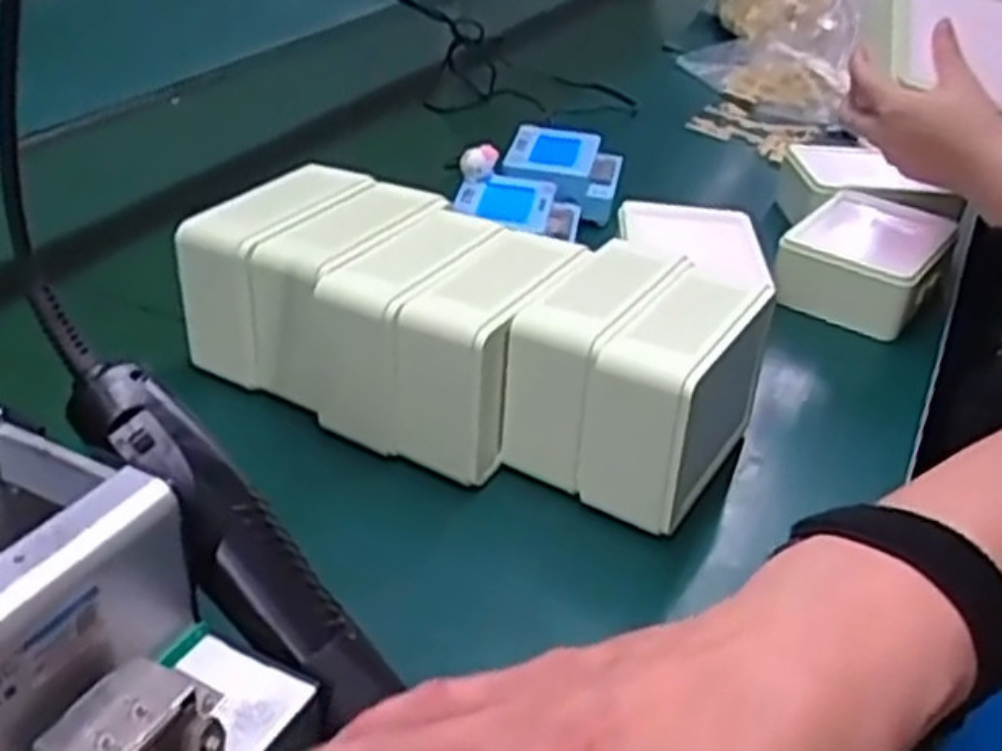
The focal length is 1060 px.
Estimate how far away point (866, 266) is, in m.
0.811
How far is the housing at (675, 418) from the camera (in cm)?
60.6
